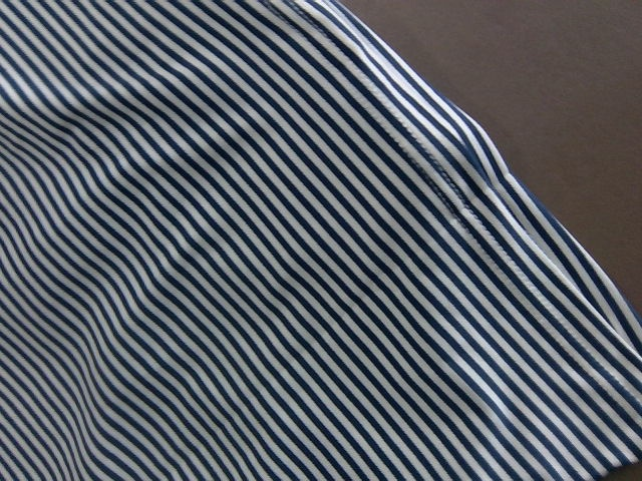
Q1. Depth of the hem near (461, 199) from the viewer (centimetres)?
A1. ~19.9 cm

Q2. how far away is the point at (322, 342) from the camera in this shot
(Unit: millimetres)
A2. ~212 mm

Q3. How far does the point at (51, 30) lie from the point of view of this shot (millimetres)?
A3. ~228 mm

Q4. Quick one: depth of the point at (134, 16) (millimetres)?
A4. ~220 mm

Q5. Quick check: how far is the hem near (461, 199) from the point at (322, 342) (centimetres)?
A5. ~8.8 cm

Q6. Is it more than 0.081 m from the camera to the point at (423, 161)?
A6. yes

